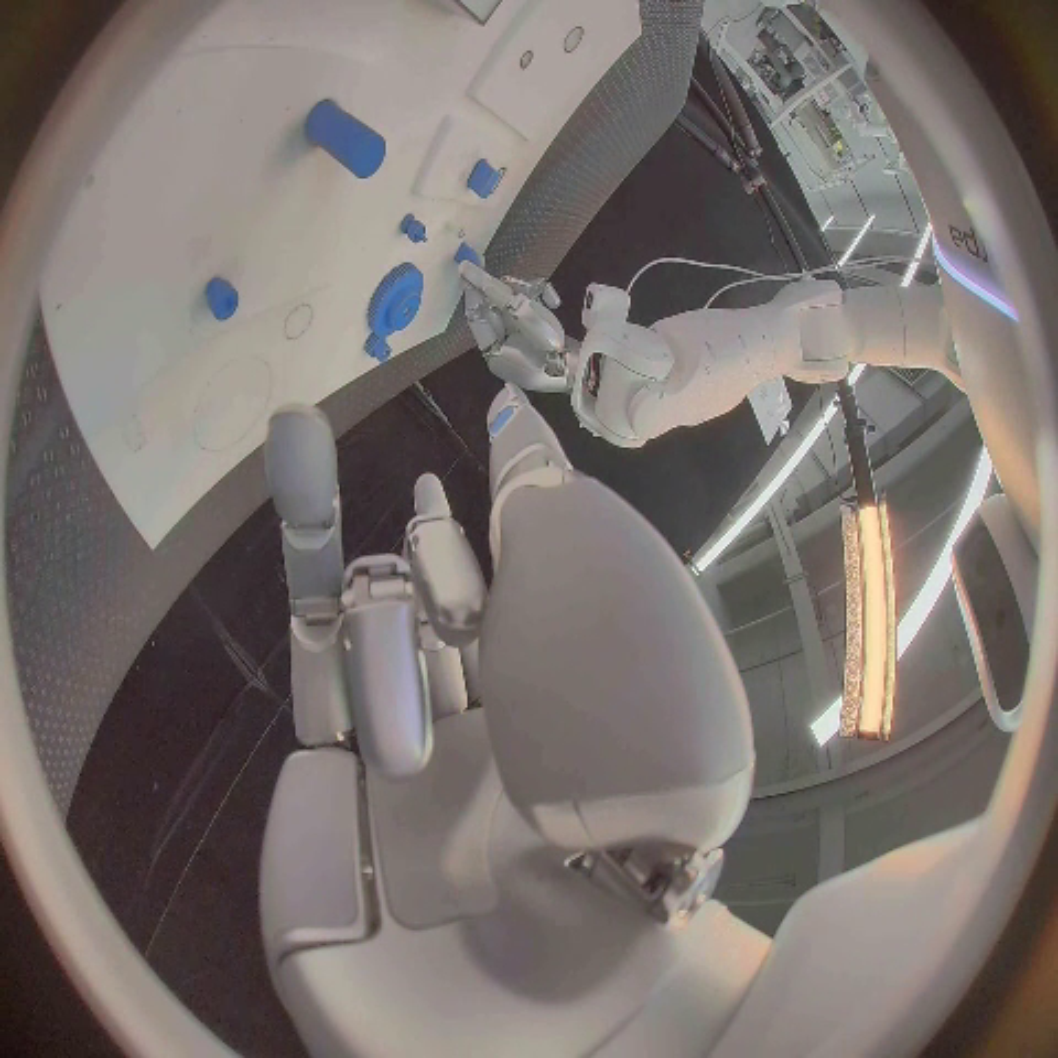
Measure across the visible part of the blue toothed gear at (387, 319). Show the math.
Actual size: about 7.7 cm
Opposite edges: (370, 354), (413, 267)
Apparent size = sqrt((413 - 370)^2 + (354 - 267)^2) = 97 px
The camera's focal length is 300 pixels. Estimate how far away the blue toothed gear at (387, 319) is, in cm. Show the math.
Distance = focal length * actual size / apparent size = 300 * 7.7 / 97 = 23.8 cm
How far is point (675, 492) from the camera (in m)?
1.105
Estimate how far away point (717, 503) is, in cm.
109.5
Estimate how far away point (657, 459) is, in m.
1.077
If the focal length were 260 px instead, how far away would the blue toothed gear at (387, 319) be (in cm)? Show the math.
Distance = focal length * actual size / apparent size = 260 * 7.7 / 97 = 20.6 cm
